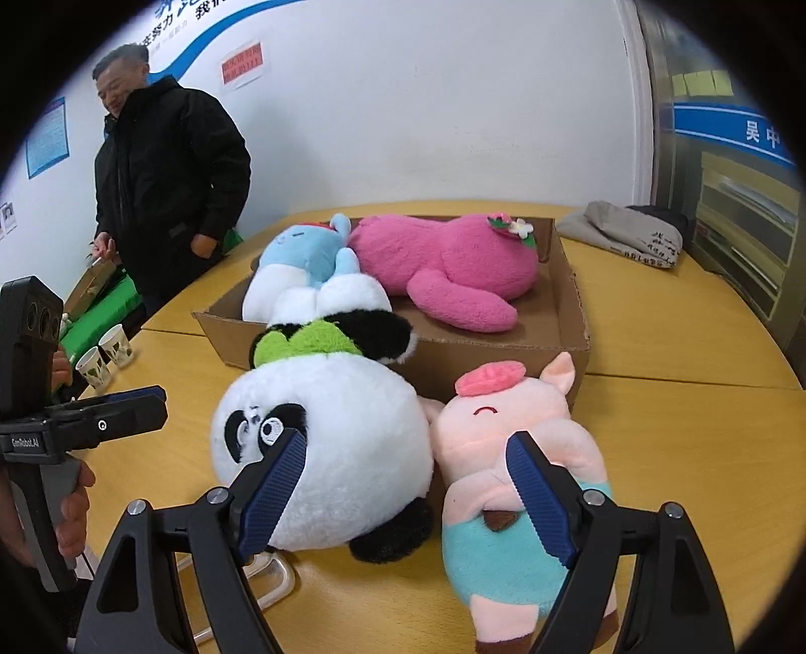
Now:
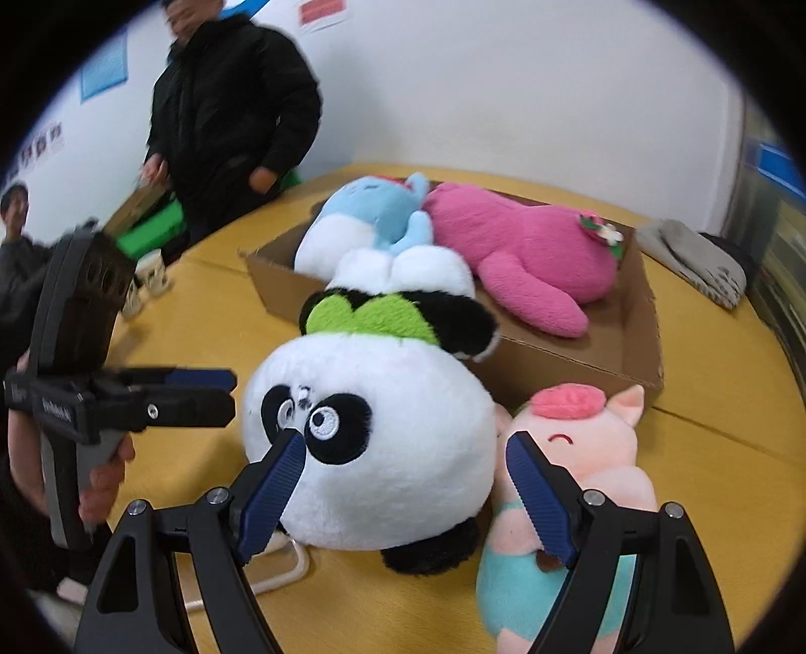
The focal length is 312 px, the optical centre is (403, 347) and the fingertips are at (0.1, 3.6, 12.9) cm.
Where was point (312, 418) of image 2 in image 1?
[262, 429]
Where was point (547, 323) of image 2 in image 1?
[477, 323]
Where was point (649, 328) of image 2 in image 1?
[573, 302]
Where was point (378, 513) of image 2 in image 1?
[328, 501]
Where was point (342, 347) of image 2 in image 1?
[280, 369]
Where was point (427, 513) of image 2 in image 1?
[371, 492]
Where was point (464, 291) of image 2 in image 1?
[378, 305]
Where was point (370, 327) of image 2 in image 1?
[302, 350]
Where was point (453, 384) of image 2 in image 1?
[373, 380]
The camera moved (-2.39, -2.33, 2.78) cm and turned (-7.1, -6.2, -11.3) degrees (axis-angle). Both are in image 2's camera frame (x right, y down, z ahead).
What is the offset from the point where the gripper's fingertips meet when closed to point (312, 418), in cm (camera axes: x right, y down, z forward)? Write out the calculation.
Match in image 1: (262, 429)
Lens distortion: large, but it has little effect on this depth
Without the rotation = (262, 429) rotated by (7.1, 6.2, 11.3) degrees = (294, 362)
Parallax in y = 362 - 418 = -56 px
Pixels from centre = 362 - 347 = 15 px
Depth = (focal length · move down - pixels from centre · move ahead) / parallax = (312 · (-2.33) - 15 · 2.78) / (-56) = (-726.96 - 41.7) / (-56) = -768.66 / (-56) = 13.7 cm
Right of the camera ≈ -4.2 cm
Down from the camera ≈ 3.3 cm
From the fingertips = (right, down, depth) - fingertips = (-4.2, 3.3, 13.7) - (0.1, 3.6, 12.9) = (-4.3, -0.3, 0.8) cm
Would the fingertips close on that exact spot? maybe
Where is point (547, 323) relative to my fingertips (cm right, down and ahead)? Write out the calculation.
Match in image 1: (477, 323)
Lens distortion: too large to triangulate
Estimated depth ≈ 30.9 cm
Right of the camera ≈ 15.4 cm
Down from the camera ≈ -2.6 cm
From the fingertips = (right, down, depth) - fingertips = (15.4, -2.6, 30.9) - (0.1, 3.6, 12.9) = (15.3, -6.2, 18.0) cm
Would the fingertips close on that exact spot? no
